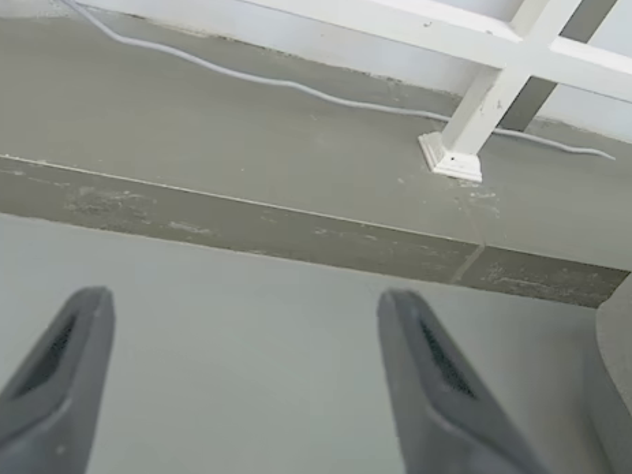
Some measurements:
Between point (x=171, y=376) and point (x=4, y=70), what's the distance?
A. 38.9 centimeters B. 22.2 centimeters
A
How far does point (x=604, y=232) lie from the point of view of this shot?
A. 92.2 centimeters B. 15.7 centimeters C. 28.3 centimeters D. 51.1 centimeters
A
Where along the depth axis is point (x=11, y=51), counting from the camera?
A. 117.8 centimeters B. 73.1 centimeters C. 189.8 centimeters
B
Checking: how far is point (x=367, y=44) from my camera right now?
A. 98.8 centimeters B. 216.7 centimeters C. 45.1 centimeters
A
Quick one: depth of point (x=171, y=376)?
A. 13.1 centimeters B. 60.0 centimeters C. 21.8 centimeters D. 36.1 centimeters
B
